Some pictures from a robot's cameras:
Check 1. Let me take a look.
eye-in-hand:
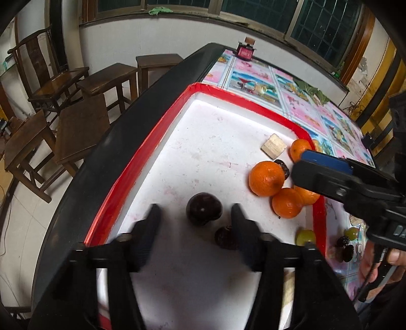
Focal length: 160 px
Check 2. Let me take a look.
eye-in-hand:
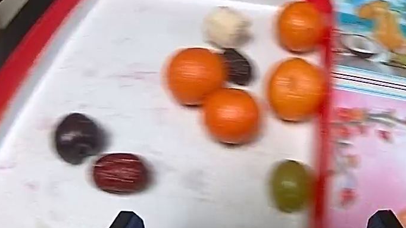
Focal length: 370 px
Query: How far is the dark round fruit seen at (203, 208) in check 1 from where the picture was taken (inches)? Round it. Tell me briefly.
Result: Estimated at 5 in.
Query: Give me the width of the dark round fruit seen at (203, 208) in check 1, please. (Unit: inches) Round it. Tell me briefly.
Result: That'd be about 1 in.
